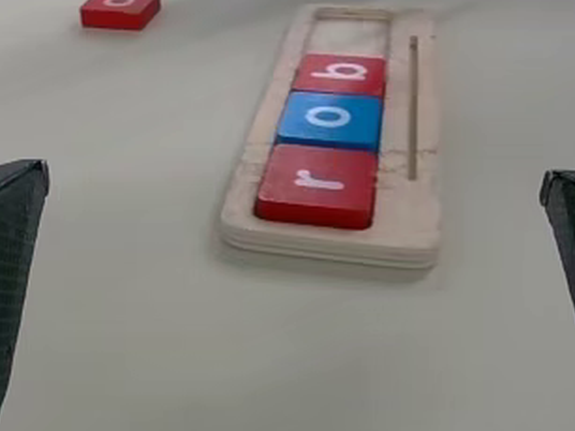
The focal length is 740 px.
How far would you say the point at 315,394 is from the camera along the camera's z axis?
155 millimetres

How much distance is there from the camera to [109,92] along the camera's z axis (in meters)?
0.267

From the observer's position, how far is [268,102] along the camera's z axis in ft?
0.808

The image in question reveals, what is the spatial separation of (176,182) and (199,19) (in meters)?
0.130

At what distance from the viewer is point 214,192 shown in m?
0.216

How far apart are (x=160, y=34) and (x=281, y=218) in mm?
152

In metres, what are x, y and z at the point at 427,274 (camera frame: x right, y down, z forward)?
(0.034, 0.014, 0.187)

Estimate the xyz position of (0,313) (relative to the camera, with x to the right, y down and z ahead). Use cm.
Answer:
(-3.3, 1.1, 8.4)

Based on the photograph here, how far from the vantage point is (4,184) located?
0.283 feet

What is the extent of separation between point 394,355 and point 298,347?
0.021 m

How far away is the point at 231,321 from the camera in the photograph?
17.3cm

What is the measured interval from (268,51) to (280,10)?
46 millimetres

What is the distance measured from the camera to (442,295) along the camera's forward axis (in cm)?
18.1

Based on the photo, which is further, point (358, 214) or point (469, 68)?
point (469, 68)

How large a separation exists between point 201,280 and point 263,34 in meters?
0.157

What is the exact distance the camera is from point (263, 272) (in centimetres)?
18.7

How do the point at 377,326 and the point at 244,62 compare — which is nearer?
the point at 377,326

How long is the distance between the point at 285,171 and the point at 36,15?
0.188m

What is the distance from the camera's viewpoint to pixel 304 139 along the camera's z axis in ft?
0.718

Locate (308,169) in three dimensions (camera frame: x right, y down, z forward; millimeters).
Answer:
(6, -13, 205)
